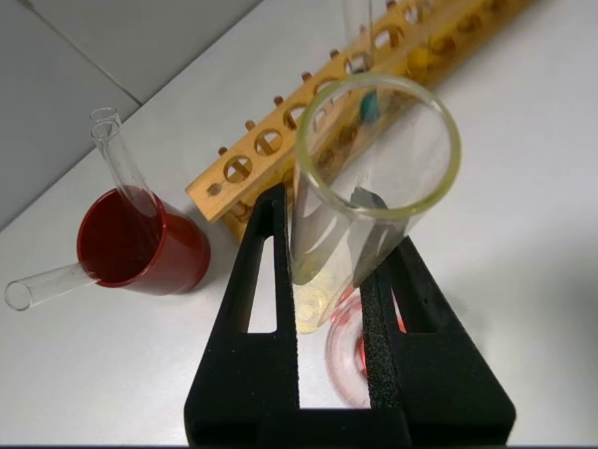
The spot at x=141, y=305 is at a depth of 41.1 cm.
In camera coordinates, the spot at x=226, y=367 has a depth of 7.7 cm.
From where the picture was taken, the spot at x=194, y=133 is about 44.7 cm away.
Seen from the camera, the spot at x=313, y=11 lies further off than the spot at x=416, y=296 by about 35.8 cm.
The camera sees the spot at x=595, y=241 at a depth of 32.7 cm.
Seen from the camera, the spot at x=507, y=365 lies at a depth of 32.0 cm.
